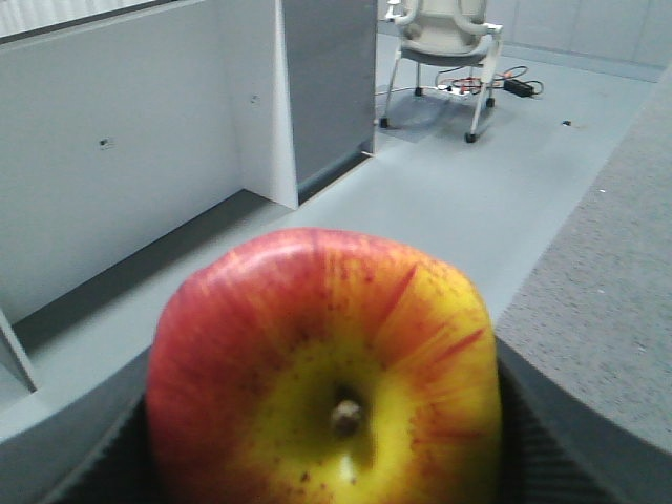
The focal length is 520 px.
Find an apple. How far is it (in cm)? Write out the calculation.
Position in the image: (322, 361)
Edges: (149, 365), (496, 365)
Size in pixels = 496 - 149 = 347 px
True size: about 6.0 cm
Distance from the camera = focal length * true size / size in pixels = 520 * 6.0 / 347 = 9.0 cm
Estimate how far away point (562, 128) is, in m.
2.84
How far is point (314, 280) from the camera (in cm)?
8.9
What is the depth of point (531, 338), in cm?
52.0
